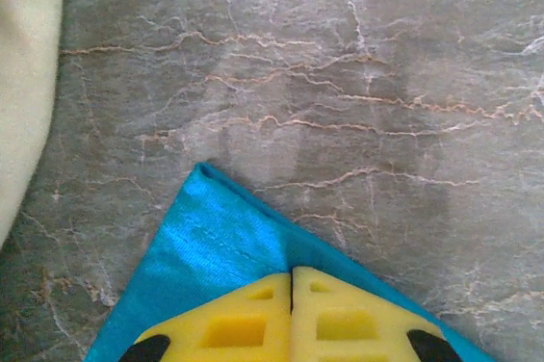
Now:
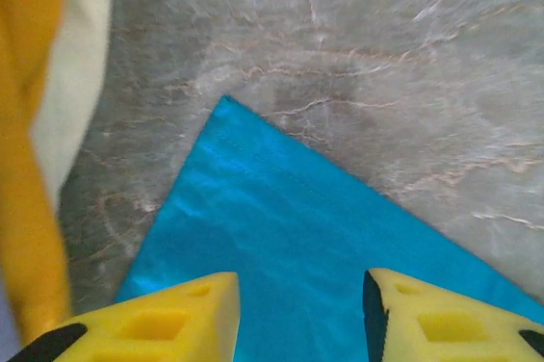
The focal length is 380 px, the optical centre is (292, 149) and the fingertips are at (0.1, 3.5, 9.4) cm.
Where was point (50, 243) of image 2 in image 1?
out of view
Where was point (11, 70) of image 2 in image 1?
out of view
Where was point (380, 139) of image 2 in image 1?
[452, 232]
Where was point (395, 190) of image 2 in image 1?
[469, 308]
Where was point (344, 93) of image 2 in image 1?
[400, 162]
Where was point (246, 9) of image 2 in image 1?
[258, 27]
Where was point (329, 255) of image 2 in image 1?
out of view
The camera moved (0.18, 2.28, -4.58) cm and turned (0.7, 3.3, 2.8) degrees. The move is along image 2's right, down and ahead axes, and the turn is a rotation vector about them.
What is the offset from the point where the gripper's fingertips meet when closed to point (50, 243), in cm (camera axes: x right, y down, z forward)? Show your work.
Same point in image 1: out of view, so can't triangulate
Estimated depth ≈ 12.0 cm
Right of the camera = (x - centre x) * depth / focal length = (50 - 292) * 12.0 / 380 = -7.6 cm
Down from the camera = (y - centre y) * depth / focal length = (243 - 149) * 12.0 / 380 = 3.0 cm
From the fingertips = (right, down, depth) - fingertips = (-7.6, 3.0, 12.0) - (0.1, 3.5, 9.4) = (-7.7, -0.5, 2.6) cm
Between the fingers? no
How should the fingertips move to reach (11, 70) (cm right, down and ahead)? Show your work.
Same point in image 1: out of view, so can't triangulate
Estimated depth ≈ 10.2 cm
Right of the camera ≈ -7.7 cm
Down from the camera ≈ -2.1 cm
From the fingertips = (right, down, depth) - fingertips = (-7.7, -2.1, 10.2) - (0.1, 3.5, 9.4) = (-7.8, -5.6, 0.8) cm
Between the fingers? no
